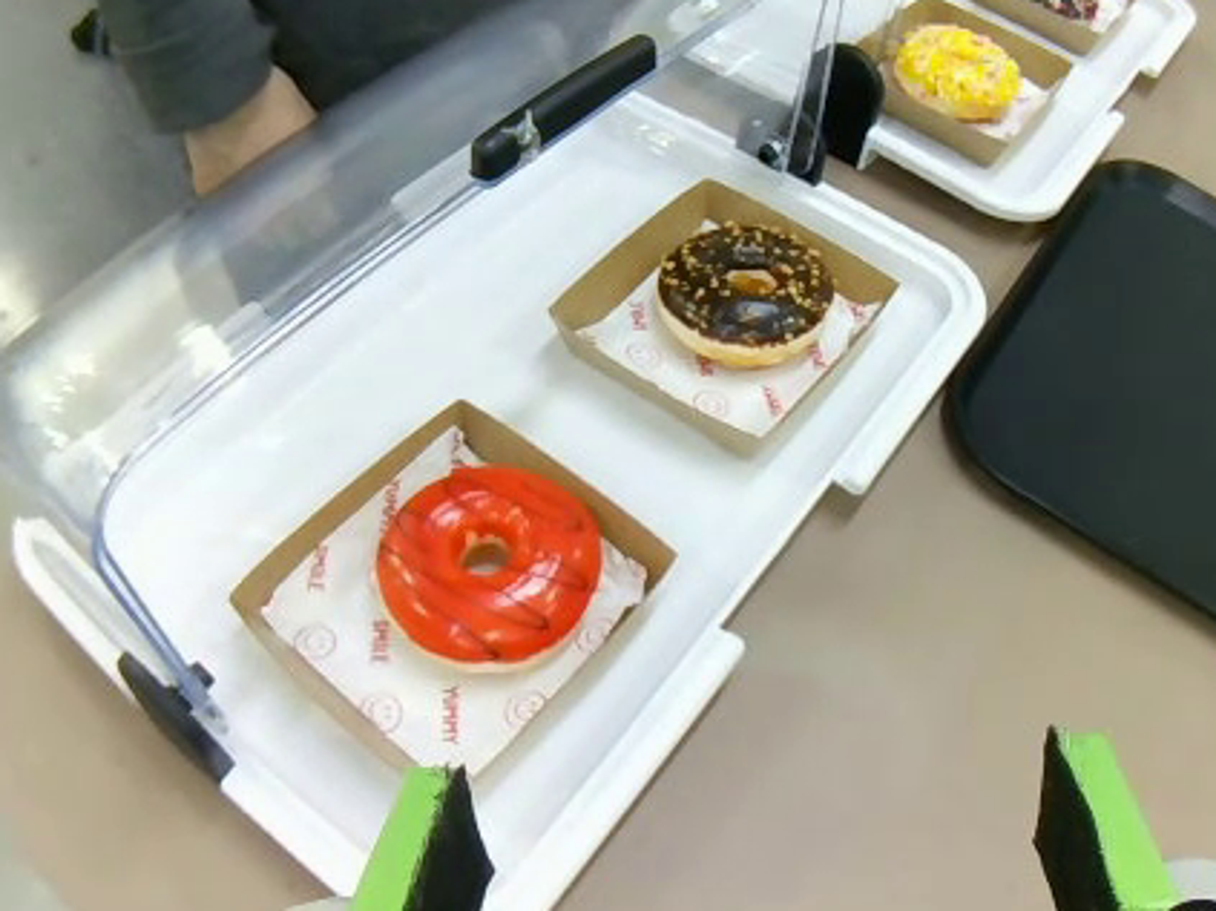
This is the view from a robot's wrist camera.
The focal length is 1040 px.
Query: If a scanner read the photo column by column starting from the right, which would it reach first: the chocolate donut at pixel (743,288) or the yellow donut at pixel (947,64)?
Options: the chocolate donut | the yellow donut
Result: the yellow donut
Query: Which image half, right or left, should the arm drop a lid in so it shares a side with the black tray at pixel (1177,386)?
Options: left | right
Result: right
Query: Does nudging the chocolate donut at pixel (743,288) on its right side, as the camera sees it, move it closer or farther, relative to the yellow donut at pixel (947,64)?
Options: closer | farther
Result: farther
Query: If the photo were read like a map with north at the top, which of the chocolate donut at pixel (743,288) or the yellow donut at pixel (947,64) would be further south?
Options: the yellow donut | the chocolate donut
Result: the chocolate donut
